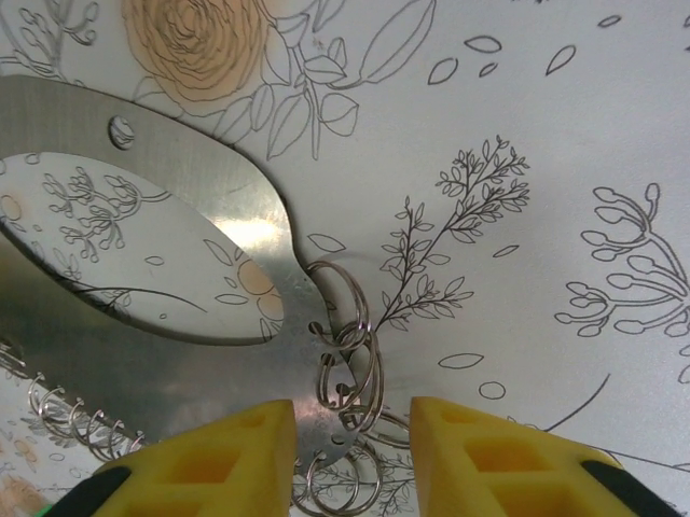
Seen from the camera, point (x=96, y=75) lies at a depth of 110 mm.
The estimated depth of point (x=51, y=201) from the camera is 133 mm.
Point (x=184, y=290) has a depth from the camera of 128 mm.
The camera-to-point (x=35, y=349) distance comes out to 167 mm.
